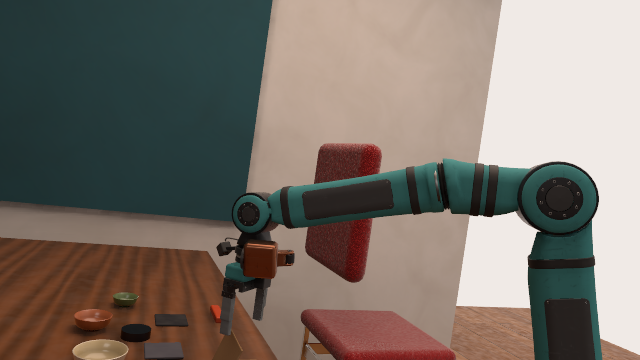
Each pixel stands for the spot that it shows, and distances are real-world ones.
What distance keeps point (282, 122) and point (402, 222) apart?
1037 millimetres

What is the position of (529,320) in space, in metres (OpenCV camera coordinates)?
(2.100, 1.408, 4.732)

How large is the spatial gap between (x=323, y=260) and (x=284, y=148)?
0.94 m

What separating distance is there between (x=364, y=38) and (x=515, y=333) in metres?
2.99

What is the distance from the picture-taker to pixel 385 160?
301.9cm

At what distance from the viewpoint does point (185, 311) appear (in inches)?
53.95

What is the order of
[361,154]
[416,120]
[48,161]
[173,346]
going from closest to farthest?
1. [173,346]
2. [361,154]
3. [48,161]
4. [416,120]

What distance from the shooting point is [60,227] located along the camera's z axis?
2378 mm

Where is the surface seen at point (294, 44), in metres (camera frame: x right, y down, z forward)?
(-0.148, -0.788, 2.745)

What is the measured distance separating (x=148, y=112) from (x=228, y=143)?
1.450 feet

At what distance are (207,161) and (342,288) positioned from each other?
1161mm

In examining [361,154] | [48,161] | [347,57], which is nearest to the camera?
[361,154]

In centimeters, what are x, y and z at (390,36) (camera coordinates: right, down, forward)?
(44.3, -90.2, 296.6)

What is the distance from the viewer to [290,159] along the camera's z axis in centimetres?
278.9

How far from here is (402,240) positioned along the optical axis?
311.0 centimetres

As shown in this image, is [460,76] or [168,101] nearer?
[168,101]

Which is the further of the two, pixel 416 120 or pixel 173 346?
pixel 416 120

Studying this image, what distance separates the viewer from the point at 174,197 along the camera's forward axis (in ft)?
8.29

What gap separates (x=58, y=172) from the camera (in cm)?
232.1

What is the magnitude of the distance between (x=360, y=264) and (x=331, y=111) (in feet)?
4.23

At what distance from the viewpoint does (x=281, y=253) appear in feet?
3.00

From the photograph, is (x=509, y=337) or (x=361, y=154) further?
(x=509, y=337)

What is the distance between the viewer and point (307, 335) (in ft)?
7.50
